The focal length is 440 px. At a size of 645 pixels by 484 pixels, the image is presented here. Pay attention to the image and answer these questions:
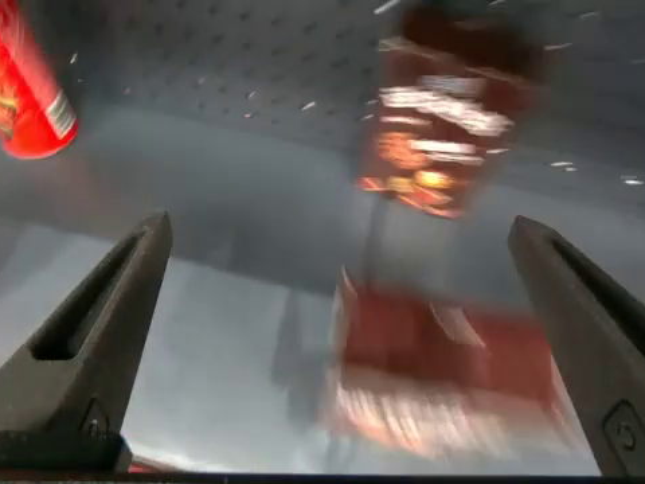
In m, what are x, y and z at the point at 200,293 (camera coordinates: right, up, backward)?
(-0.102, -0.043, -0.364)

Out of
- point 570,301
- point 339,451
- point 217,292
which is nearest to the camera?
point 570,301

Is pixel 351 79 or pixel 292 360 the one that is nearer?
pixel 292 360

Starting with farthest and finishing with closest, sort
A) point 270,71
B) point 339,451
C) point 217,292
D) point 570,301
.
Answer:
point 270,71, point 217,292, point 339,451, point 570,301

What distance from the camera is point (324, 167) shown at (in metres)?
0.456

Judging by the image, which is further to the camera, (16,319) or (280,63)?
(280,63)

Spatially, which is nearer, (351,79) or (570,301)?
(570,301)

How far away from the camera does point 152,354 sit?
1.093 ft

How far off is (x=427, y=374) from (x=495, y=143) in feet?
0.626

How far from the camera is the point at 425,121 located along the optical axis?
34.9 cm

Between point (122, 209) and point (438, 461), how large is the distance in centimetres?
34.0

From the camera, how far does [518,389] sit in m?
0.252

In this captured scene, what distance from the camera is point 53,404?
6.6 cm

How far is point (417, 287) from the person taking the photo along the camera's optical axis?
0.386 m

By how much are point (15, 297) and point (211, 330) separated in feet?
0.536

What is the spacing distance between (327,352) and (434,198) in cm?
17.9

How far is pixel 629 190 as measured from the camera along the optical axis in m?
0.437

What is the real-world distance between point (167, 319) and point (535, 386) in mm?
266

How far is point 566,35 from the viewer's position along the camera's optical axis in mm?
335

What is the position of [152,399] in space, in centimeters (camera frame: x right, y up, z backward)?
(-12.3, -11.5, -31.5)

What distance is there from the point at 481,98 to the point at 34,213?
0.395 m

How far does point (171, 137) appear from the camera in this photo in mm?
467

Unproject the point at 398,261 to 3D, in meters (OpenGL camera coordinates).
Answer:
(0.068, -0.018, -0.399)
